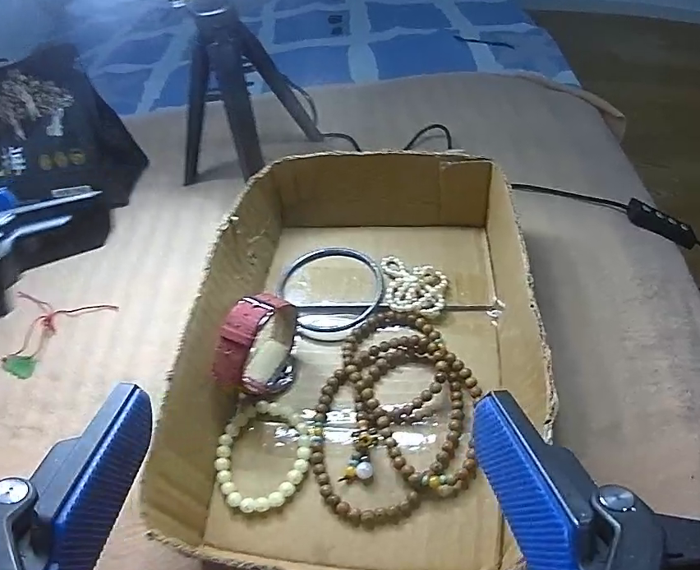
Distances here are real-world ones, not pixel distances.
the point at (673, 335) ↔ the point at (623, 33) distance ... 150 centimetres
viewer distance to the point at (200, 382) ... 26 centimetres
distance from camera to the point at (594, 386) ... 28 centimetres
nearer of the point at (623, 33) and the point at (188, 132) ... the point at (188, 132)
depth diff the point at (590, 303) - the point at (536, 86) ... -18 centimetres
